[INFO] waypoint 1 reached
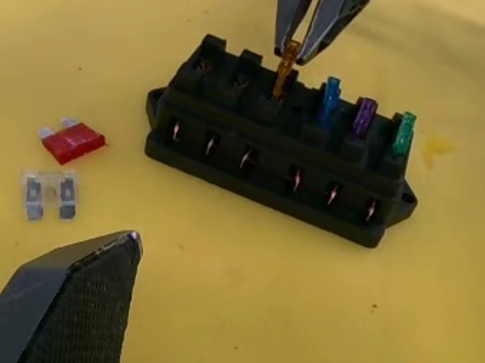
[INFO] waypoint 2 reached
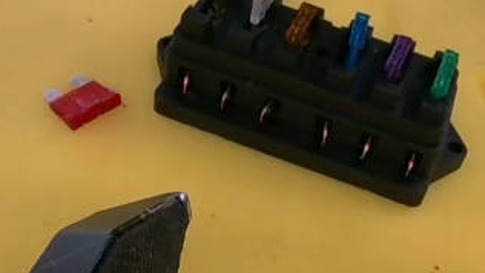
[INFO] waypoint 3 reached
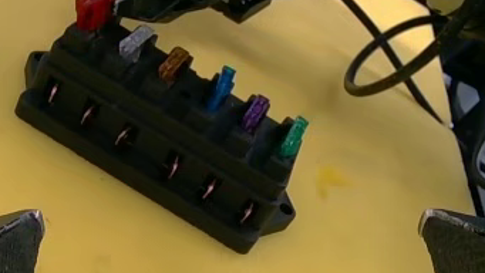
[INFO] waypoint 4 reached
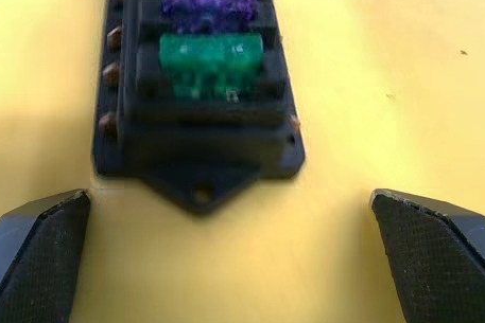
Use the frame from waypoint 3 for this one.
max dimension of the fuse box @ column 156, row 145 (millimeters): 92
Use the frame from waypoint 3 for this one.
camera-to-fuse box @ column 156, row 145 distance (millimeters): 187
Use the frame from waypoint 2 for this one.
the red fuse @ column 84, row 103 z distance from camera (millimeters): 197
